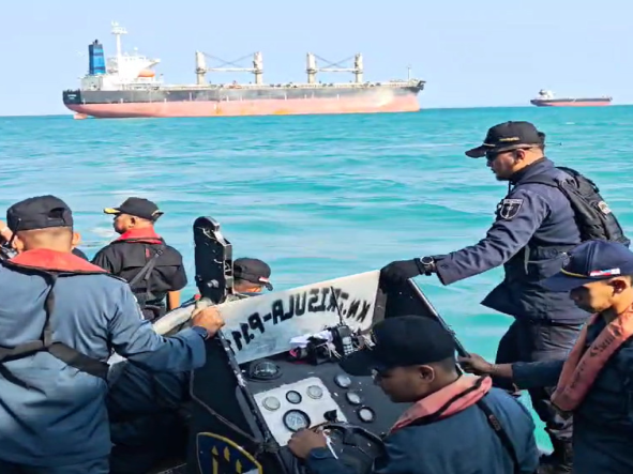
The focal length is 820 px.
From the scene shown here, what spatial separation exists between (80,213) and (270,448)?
18268 mm

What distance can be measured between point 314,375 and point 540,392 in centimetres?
128

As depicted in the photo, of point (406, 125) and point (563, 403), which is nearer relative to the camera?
point (563, 403)

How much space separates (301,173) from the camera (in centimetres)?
2981

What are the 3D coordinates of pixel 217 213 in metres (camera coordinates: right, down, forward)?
(-2.52, -0.60, 20.99)

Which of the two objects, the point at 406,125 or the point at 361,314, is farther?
the point at 406,125

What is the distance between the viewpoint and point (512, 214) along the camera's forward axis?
3.86m

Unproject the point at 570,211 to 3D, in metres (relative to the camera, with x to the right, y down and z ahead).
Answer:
(1.19, -0.12, 3.97)

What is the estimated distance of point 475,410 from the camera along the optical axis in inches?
88.8

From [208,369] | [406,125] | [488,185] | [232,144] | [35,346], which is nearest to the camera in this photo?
[35,346]

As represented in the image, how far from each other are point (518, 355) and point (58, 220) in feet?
8.38

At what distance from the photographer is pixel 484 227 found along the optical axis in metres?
18.8

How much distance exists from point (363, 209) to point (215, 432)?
18192mm

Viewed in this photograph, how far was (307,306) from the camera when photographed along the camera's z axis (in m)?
3.77

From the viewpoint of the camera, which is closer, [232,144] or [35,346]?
[35,346]

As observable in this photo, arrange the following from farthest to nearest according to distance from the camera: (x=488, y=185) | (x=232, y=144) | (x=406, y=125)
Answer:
(x=406, y=125)
(x=232, y=144)
(x=488, y=185)

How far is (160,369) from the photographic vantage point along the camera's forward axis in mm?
2826

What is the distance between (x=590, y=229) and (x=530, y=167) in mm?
401

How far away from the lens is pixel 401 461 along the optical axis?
220 cm

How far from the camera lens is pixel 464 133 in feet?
197

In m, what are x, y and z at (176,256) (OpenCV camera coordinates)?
(-0.88, 0.12, 5.10)

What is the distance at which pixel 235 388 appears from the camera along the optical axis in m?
3.25

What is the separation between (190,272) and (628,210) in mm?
12096
